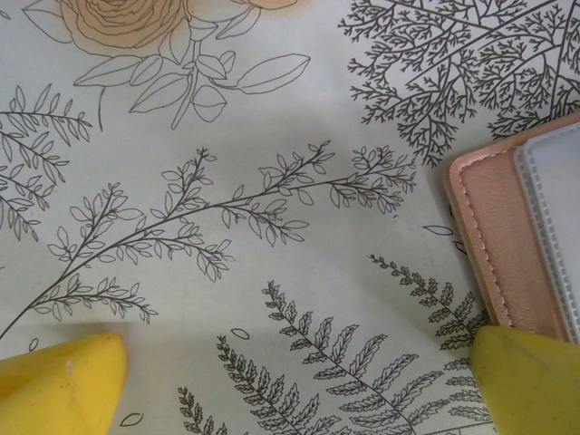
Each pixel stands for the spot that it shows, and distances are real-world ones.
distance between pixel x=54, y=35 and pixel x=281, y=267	0.089 m
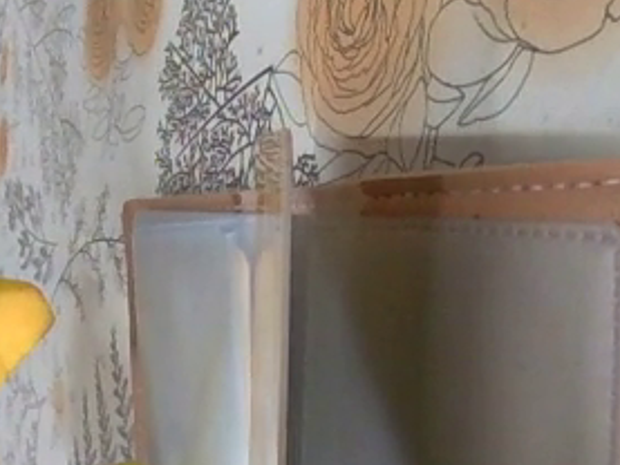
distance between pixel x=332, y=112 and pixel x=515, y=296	0.055 m
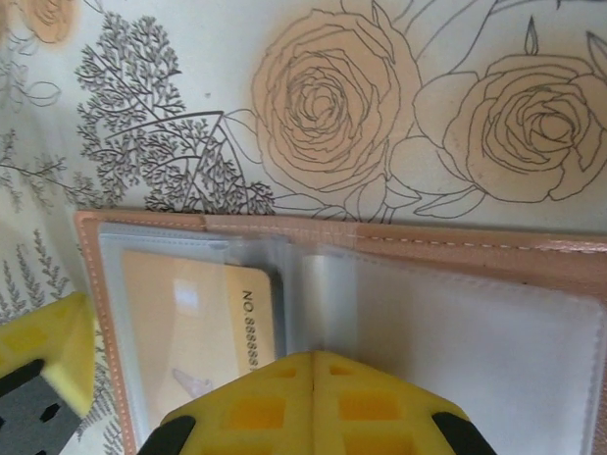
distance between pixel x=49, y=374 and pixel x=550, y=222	0.136 m
